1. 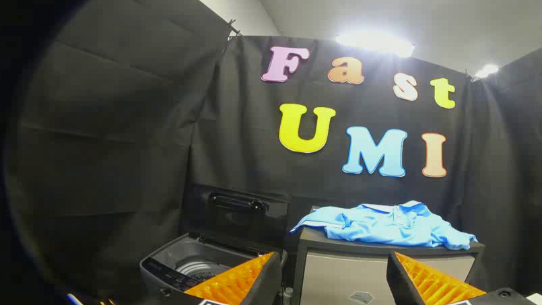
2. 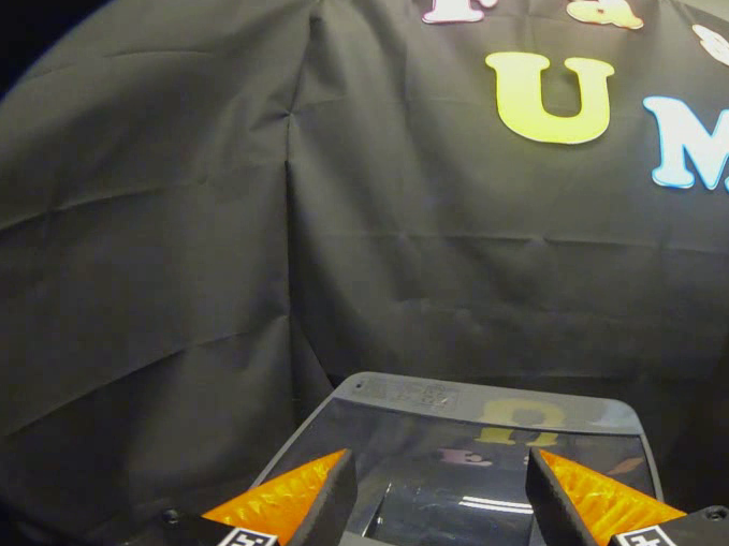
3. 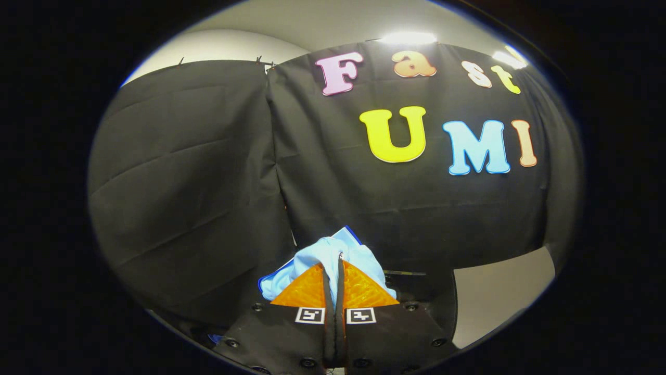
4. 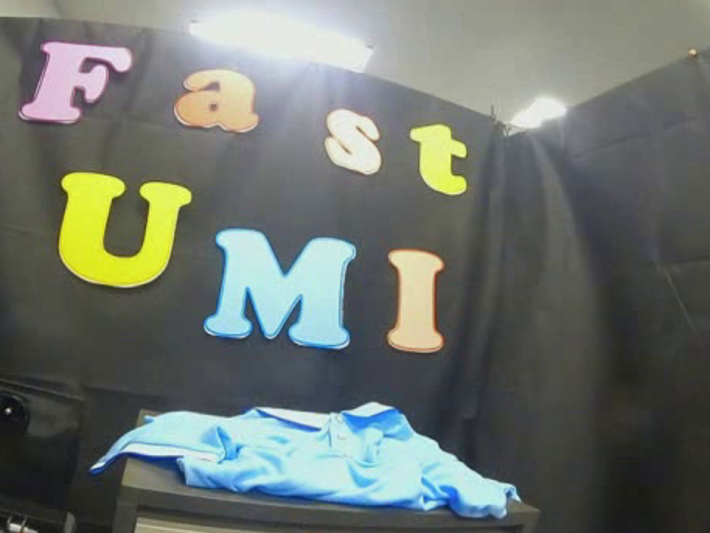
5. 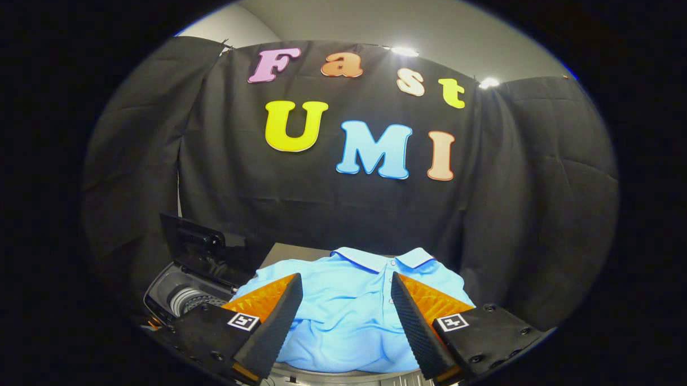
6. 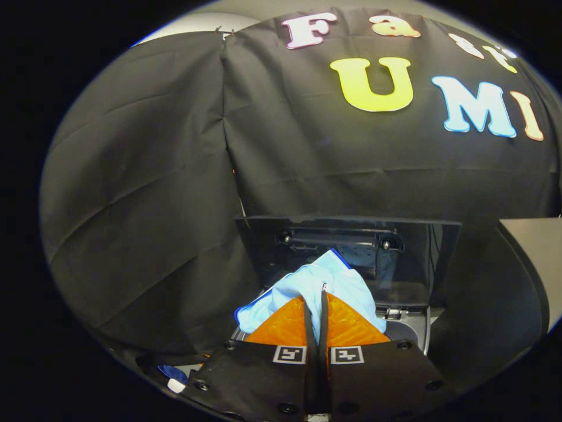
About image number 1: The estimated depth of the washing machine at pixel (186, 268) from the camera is 59.2 cm.
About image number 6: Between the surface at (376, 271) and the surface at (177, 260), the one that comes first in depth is the surface at (376, 271).
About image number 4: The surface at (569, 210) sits 133.7 cm from the camera.
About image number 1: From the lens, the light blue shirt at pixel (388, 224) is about 36.9 cm away.
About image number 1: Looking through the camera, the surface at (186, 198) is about 114.9 cm away.
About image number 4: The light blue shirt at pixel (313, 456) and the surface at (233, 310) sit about 79.9 cm from each other.
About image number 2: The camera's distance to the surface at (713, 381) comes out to 52.8 cm.
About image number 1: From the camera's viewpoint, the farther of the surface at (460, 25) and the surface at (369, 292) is the surface at (460, 25).
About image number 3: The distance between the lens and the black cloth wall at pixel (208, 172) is 54.2 cm.
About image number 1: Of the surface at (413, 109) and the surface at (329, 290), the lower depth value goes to the surface at (329, 290).
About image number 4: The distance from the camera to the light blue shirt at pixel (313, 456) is 41.2 cm.
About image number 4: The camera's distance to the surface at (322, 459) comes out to 40.5 cm.
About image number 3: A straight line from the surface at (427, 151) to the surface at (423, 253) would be 65.3 cm long.
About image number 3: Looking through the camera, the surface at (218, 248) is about 56.1 cm away.
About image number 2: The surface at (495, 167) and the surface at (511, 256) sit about 24.4 cm from each other.
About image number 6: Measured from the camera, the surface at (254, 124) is 66.5 cm away.
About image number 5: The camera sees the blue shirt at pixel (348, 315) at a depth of 15.9 cm.
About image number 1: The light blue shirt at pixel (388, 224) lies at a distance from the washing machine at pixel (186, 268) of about 65.2 cm.
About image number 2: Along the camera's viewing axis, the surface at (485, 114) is 71.1 cm out.
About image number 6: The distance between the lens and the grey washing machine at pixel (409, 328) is 20.6 cm.
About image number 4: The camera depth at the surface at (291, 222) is 125.1 cm.
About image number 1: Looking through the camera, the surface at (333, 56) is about 122.9 cm away.
